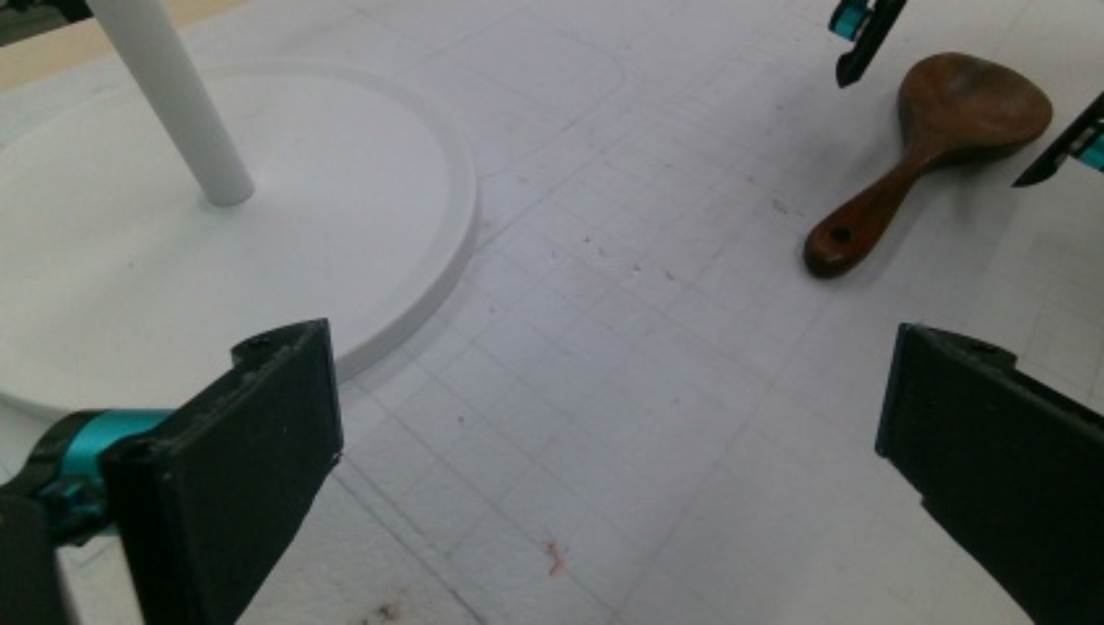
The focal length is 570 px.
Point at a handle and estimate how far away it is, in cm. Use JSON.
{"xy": [844, 235], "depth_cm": 24.2}
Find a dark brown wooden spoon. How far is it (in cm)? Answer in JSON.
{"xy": [975, 110], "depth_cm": 29.6}
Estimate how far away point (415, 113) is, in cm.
27.8
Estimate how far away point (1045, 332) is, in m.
0.23
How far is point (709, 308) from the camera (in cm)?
22.7
